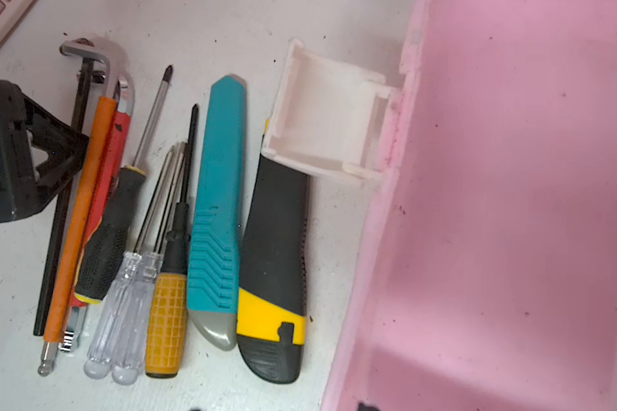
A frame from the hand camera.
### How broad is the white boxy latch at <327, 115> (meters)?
0.047 m

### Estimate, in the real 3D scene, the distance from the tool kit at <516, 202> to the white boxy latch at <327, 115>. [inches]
4.5 in

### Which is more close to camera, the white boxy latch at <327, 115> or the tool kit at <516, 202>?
The white boxy latch

